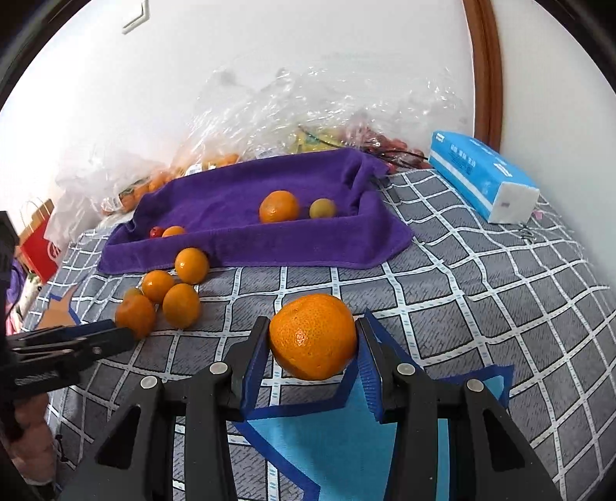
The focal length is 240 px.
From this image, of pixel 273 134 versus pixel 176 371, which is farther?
pixel 273 134

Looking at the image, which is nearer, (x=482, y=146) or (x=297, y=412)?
(x=297, y=412)

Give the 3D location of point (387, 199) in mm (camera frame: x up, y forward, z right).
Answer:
(64, 279, 97)

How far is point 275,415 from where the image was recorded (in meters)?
0.107

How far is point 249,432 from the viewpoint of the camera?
0.097 metres

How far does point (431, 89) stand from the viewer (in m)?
0.366

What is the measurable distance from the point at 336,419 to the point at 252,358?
0.204 feet

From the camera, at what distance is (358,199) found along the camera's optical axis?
224 millimetres

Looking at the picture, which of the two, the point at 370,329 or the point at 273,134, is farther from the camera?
the point at 273,134

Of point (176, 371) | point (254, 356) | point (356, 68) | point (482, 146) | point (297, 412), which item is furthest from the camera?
point (356, 68)

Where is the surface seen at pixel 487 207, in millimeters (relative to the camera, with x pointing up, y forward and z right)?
(50, 204, 194)

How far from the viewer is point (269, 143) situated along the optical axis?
393 millimetres

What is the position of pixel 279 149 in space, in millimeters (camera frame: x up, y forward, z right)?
(173, 385, -50)

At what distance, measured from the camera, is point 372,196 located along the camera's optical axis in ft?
0.717

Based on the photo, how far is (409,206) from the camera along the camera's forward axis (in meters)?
0.259

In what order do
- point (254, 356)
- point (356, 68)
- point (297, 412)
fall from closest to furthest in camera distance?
point (254, 356) → point (297, 412) → point (356, 68)

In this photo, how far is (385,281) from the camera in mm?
170

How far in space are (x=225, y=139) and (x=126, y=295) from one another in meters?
0.359

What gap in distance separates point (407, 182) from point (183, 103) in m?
0.500

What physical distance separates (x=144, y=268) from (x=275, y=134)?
0.310m

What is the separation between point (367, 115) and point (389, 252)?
305mm

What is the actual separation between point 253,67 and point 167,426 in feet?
1.811

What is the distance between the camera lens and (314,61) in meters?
0.376
